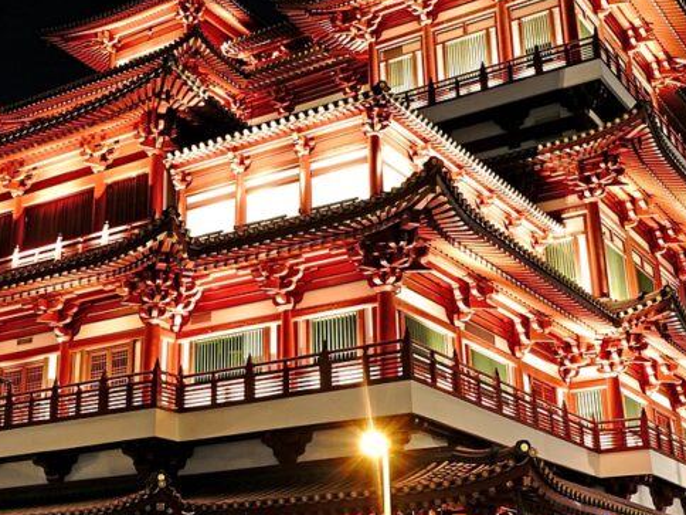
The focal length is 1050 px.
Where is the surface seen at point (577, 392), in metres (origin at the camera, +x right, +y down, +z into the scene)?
(7.74, 4.44, 35.79)

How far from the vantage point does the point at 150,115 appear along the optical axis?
35728 millimetres

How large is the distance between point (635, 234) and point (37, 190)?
22.6 m

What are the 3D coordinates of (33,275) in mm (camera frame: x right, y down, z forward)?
(-9679, 579, 32420)

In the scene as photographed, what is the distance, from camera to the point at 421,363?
27.5m

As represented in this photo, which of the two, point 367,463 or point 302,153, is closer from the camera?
point 367,463

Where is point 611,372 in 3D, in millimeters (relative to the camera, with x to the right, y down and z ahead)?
(8638, 3679, 34904)

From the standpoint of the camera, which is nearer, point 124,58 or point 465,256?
point 465,256

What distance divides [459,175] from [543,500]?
39.1ft

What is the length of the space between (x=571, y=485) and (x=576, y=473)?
20.5ft

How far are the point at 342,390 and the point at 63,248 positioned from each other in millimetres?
14166

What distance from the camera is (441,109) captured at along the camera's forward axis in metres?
39.3

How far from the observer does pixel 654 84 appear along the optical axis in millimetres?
46687

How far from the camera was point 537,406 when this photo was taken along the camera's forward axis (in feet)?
106

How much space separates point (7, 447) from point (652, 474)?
19.5 metres

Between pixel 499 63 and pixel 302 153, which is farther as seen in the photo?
pixel 499 63

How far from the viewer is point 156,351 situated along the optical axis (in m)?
30.9

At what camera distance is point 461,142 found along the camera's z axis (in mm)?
38756

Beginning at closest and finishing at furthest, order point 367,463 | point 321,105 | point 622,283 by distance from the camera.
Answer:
point 367,463
point 321,105
point 622,283

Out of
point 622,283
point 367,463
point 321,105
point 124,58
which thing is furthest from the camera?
point 124,58

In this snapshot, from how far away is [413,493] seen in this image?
24661 millimetres

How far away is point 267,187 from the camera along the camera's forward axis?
33.9 meters

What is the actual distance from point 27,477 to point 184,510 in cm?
817
